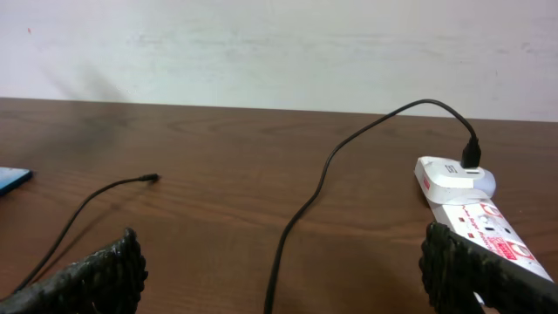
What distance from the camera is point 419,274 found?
0.892 feet

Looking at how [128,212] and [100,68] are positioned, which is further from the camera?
[100,68]

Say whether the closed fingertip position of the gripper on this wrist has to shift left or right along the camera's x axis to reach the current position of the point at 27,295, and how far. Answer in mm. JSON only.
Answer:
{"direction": "left", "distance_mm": 56}

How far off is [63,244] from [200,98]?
1.330ft

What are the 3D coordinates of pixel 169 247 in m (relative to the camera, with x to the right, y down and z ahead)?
(-0.117, 0.100, 0.309)

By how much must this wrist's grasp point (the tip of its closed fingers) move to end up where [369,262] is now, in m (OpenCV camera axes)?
(0.094, 0.074, 0.190)

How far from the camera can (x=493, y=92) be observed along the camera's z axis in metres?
0.529

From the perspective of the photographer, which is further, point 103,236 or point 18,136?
point 18,136

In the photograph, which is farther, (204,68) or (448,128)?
(204,68)

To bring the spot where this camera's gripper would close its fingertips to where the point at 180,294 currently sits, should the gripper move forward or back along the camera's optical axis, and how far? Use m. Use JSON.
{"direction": "forward", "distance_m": 0.167}

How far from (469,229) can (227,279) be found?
249mm

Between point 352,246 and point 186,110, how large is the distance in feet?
1.570

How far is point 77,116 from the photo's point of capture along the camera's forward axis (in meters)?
0.628

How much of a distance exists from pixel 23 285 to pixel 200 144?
0.294 metres

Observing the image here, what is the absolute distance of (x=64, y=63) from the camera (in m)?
0.659

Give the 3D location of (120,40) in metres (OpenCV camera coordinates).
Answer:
(-0.336, -0.249, 0.607)

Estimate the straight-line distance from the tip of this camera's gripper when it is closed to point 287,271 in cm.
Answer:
20.1

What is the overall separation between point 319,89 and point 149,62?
377 mm

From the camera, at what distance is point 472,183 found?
31.2cm

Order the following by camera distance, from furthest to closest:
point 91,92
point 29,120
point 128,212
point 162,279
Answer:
1. point 91,92
2. point 29,120
3. point 128,212
4. point 162,279

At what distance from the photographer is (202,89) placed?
631 millimetres

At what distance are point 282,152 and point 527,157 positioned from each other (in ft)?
1.255

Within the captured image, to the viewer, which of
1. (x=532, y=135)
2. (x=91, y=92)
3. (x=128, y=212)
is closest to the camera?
(x=128, y=212)

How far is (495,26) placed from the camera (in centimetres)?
47.6

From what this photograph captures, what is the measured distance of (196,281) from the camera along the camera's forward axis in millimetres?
272

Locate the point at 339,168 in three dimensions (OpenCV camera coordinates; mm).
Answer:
(95, 20, 427)

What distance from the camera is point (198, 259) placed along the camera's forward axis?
0.294 metres
